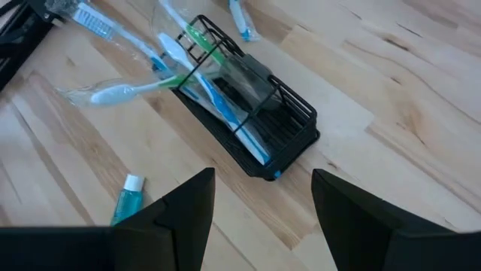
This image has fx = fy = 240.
**Question:** If objects were handed over in order from the top of the image to the bottom, which of the white cap at x=134, y=181 or the white toothbrush at x=173, y=48 would be handed over last?
a. the white toothbrush
b. the white cap
**Answer:** b.

**Question:** The white cap at x=134, y=181 would fall on which page of a book spread, left or right, if the image is printed as-is?
a. left
b. right
**Answer:** a.

